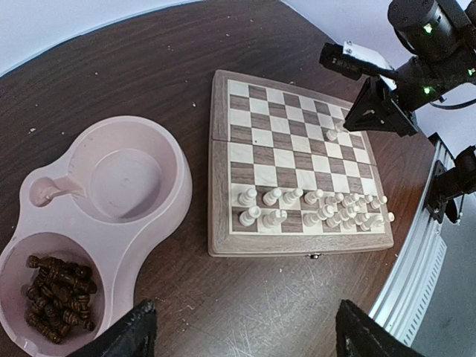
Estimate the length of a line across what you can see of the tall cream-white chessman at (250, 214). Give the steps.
True span ≈ 2.8 cm
Opposite edges: (241, 224), (258, 207)
Span in the image = √((258 - 241)² + (224 - 207)²) = 24 px
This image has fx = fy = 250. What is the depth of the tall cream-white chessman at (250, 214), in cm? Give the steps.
Distance = focal length · true span / span in the image = 250 · 2.8 / 24 = 29.2 cm
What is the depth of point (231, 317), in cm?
26.1
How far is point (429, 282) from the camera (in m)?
0.37
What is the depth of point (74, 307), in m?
0.20
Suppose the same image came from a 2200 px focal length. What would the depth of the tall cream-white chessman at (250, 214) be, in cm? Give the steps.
Distance = focal length · true span / span in the image = 2200 · 2.8 / 24 = 256.7 cm
